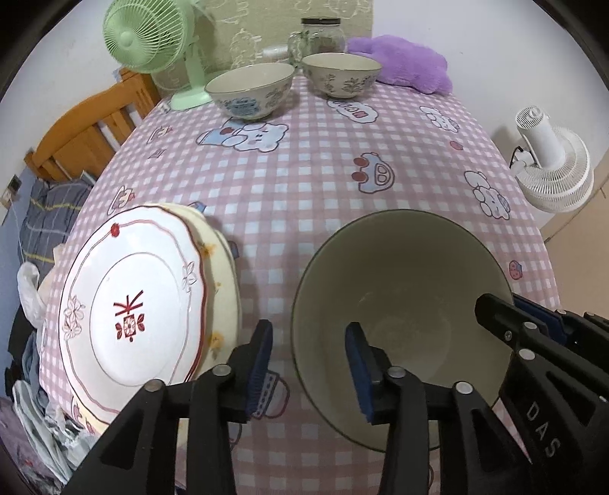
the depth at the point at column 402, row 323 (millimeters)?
I'd estimate 140mm.
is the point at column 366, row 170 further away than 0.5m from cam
no
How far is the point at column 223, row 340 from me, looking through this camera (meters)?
That's 0.126m.
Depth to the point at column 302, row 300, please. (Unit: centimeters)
Roughly 10.5cm.
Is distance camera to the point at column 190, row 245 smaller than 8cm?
no
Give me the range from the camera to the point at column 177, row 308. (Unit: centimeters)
The point at column 177, row 308 sits about 15.0cm away.
